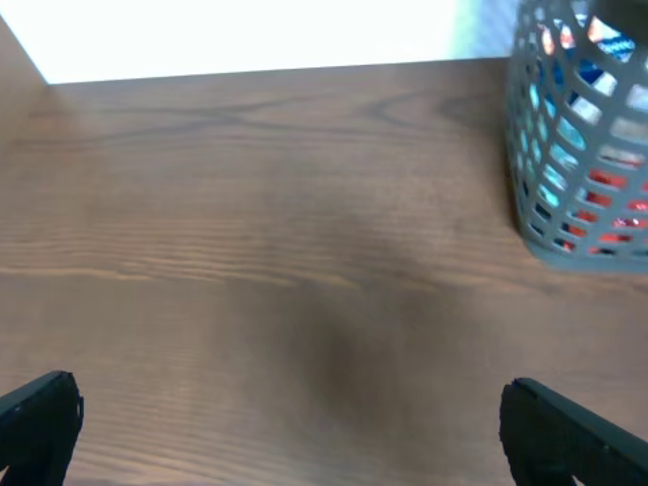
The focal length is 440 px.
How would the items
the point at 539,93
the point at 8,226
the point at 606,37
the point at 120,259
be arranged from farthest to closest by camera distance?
the point at 8,226 > the point at 120,259 > the point at 539,93 > the point at 606,37

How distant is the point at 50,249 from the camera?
493 mm

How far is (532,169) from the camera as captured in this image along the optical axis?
0.376 metres

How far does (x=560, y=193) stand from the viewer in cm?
34.0

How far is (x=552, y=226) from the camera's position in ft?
1.233

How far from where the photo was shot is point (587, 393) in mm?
364

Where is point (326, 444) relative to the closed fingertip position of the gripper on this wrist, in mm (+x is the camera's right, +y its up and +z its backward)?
(9, -130, -261)

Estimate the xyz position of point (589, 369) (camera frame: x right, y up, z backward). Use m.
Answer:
(0.216, -0.104, -0.374)

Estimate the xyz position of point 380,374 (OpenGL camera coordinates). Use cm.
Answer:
(4.7, -11.4, -38.4)

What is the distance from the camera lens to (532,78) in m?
0.359

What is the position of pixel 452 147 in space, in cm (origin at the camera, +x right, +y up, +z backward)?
(14.9, 11.1, -52.4)

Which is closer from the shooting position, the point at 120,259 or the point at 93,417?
the point at 93,417

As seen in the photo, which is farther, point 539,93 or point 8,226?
point 8,226

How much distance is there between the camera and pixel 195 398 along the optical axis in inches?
15.12

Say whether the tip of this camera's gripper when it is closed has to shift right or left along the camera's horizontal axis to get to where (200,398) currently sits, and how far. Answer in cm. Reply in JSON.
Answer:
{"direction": "left", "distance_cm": 10.3}

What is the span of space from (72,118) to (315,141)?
37.9 cm

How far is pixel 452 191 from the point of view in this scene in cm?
48.8

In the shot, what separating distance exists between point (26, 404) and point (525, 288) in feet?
1.378

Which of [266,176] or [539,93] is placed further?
[266,176]

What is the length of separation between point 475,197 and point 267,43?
0.361m

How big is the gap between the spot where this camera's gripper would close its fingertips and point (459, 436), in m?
0.307

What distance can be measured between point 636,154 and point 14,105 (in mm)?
750

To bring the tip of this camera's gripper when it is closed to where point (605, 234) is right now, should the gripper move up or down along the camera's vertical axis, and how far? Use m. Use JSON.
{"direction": "up", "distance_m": 0.041}

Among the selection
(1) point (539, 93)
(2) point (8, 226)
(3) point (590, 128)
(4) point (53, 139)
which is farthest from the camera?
(4) point (53, 139)

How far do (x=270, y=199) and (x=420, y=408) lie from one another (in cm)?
27.2

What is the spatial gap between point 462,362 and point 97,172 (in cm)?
49.3

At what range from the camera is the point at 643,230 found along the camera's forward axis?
34.3cm
